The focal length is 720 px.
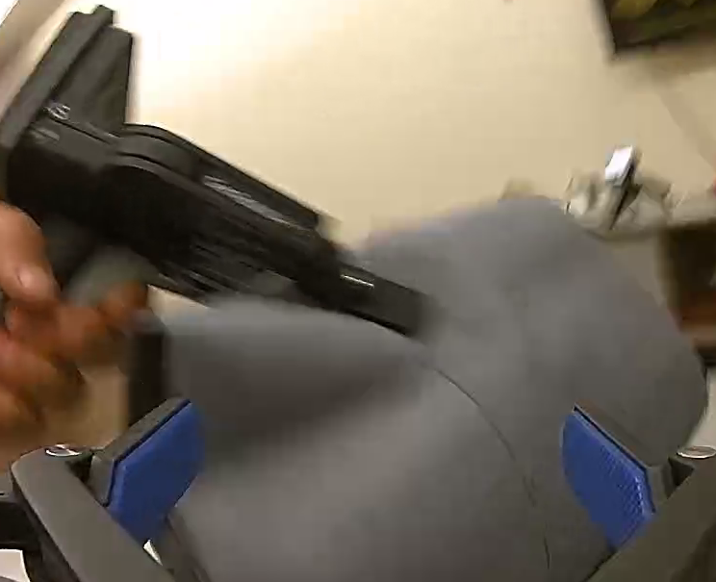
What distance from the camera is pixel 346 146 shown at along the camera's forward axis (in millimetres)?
2710

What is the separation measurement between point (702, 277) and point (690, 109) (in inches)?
18.25

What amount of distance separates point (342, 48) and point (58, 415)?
2502 mm

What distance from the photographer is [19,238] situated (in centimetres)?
25.0

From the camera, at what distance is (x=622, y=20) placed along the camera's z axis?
1711mm

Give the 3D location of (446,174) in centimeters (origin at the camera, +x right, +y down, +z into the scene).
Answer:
(29.9, -39.6, 242.5)

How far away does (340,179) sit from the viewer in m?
2.79

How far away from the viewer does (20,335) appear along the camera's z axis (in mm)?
251

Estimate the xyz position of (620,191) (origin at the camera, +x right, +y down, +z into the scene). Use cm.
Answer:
(66.7, -24.8, 173.9)

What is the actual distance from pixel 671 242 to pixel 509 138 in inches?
29.20

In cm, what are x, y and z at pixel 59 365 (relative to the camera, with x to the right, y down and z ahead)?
(-11.5, 2.9, 26.0)

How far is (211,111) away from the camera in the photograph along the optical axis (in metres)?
3.22

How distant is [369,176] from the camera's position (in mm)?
2683

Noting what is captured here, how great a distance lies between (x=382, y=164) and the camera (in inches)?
102.87

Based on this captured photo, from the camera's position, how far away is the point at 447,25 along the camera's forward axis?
223.2cm

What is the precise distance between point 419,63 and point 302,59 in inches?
22.86
